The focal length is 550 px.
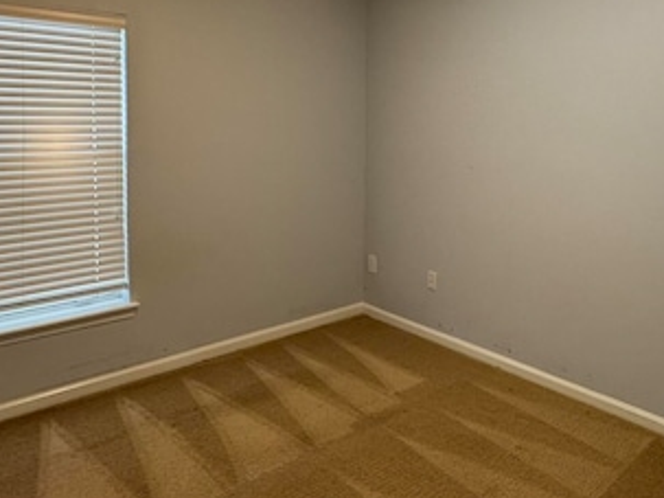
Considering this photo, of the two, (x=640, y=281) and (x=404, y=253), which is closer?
(x=640, y=281)

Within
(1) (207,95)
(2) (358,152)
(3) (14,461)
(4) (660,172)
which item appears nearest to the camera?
(4) (660,172)

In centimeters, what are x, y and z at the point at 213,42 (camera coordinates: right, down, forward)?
(-67, -121, 314)

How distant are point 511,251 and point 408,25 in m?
1.61

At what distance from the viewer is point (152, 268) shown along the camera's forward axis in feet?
10.7

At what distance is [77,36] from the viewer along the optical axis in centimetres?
279

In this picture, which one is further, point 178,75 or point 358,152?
point 358,152

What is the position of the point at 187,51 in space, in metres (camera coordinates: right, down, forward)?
(-0.80, -1.13, 3.08)

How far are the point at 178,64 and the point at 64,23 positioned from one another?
56cm

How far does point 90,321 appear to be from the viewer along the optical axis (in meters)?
3.13

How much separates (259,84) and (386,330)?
1.82 meters

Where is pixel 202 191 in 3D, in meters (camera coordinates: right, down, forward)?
(-0.72, -0.36, 3.32)

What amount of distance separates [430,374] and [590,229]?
3.96ft

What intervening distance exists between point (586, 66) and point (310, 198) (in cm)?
199

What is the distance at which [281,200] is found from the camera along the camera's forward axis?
11.9ft

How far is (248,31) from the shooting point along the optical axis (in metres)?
3.24

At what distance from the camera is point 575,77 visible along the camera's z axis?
2498 millimetres

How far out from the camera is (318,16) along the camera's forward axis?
3.48 m

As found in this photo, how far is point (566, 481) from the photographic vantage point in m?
2.25

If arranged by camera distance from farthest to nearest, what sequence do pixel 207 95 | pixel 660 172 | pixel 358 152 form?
pixel 358 152 > pixel 207 95 > pixel 660 172

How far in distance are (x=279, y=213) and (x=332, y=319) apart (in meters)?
0.88

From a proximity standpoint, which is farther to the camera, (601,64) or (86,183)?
(86,183)

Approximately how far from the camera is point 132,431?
284 centimetres
